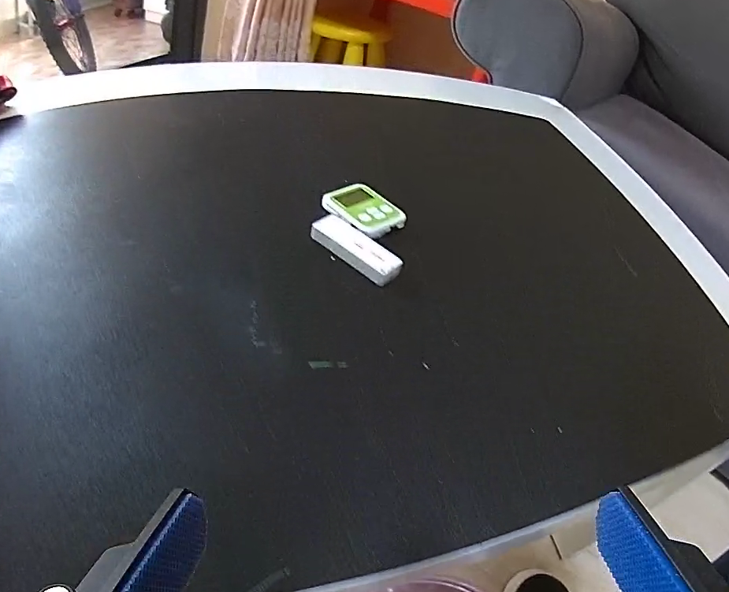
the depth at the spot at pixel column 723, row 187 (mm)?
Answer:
Approximately 688 mm.
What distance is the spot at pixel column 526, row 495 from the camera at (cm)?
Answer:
Approximately 20.1 cm.
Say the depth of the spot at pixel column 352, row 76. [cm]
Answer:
Approximately 52.7 cm.
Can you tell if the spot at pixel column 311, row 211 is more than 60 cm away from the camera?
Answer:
No.
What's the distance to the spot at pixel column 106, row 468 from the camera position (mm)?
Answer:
Approximately 174 mm.
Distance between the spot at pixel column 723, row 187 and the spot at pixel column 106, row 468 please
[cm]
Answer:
Approximately 95.1 cm.
